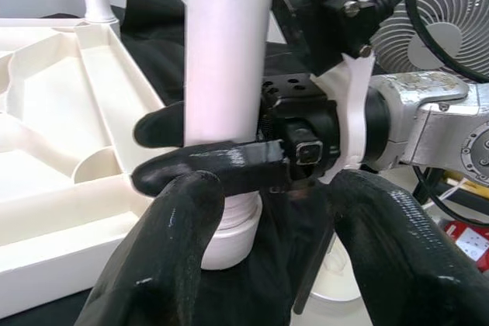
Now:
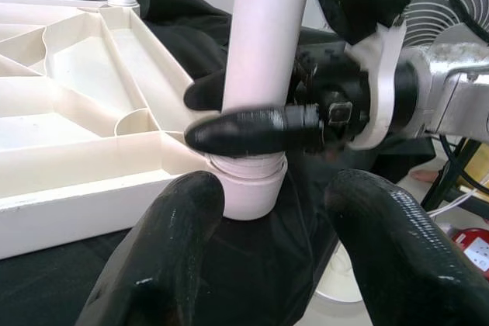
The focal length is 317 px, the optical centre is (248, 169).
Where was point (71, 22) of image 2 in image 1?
[45, 44]
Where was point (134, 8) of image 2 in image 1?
[113, 24]
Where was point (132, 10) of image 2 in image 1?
[110, 27]
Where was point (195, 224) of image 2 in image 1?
on the gripper
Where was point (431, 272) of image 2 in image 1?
on the gripper
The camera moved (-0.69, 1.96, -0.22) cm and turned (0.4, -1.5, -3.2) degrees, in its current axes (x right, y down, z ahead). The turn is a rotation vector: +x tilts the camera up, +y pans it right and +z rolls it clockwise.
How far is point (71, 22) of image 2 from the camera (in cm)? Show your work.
Match in image 1: (45, 44)
Lens distortion: small
With the camera's turn undone = (45, 44) rotated by (-0.4, 1.5, 3.2) degrees = (64, 38)
Shift in y = 38 - 22 = 16 px
Pixels from centre = 38 - 169 = -131 px
Depth = (focal length * move down - pixels from centre * move ahead) / shift = (317 * 1.96 - (-131) * (-0.22)) / 16 = (621.32 - 28.82) / 16 = 592.5 / 16 = 37.0 cm
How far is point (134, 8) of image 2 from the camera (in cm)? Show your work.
Match in image 1: (113, 24)
Lens distortion: small
With the camera's turn undone = (113, 24) rotated by (-0.4, 1.5, 3.2) degrees = (131, 21)
Shift in y = 21 - 8 = 13 px
Pixels from centre = 21 - 169 = -148 px
Depth = (focal length * move down - pixels from centre * move ahead) / shift = (317 * 1.96 - (-148) * (-0.22)) / 13 = (621.32 - 32.56) / 13 = 588.76 / 13 = 45.3 cm
